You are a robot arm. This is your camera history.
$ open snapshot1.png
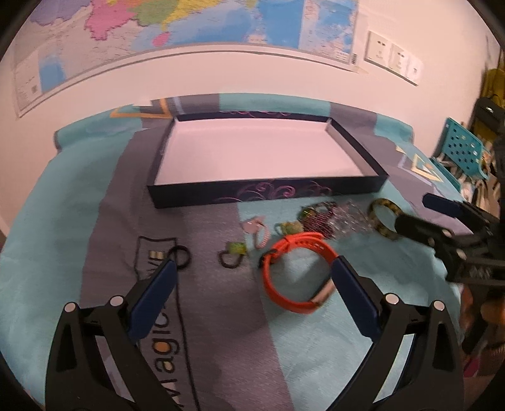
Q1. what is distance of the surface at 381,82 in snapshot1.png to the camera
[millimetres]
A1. 366 millimeters

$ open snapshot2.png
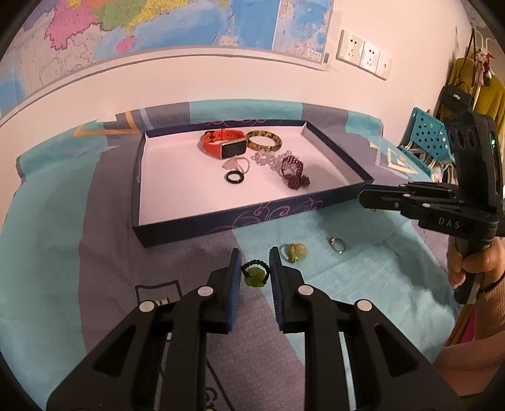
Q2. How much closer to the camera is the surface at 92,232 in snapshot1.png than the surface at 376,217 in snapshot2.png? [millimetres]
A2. 77 millimeters

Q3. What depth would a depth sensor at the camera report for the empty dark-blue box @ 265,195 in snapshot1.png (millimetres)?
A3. 204 millimeters

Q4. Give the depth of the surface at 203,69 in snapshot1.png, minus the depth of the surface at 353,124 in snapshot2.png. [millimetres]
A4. -186 millimeters

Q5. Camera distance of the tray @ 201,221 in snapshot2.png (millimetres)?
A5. 162 millimeters

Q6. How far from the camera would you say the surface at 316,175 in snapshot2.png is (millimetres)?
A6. 273 millimeters

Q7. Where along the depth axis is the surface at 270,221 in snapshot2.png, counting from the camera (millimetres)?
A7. 204 millimeters

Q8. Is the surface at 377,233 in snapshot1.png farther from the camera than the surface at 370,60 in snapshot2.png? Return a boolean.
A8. false

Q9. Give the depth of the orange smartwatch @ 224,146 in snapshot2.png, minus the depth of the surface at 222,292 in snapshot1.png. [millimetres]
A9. 111 millimeters

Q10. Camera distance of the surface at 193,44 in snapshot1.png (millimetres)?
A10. 264 millimeters

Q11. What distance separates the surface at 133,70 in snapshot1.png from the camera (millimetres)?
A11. 267 millimeters

